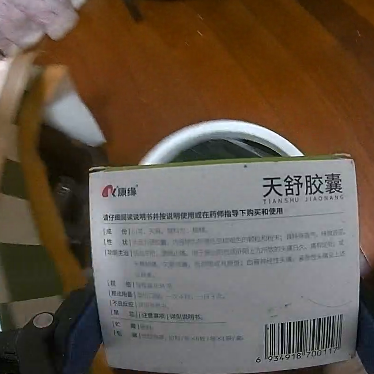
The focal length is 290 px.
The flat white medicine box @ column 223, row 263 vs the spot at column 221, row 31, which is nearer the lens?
The flat white medicine box @ column 223, row 263.

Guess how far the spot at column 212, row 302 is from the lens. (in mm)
About 87 mm.

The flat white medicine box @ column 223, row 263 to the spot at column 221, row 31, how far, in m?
About 0.73 m.

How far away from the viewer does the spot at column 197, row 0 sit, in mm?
About 723 mm.

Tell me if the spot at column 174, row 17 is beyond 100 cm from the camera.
No.

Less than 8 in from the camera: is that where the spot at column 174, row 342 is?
Yes.

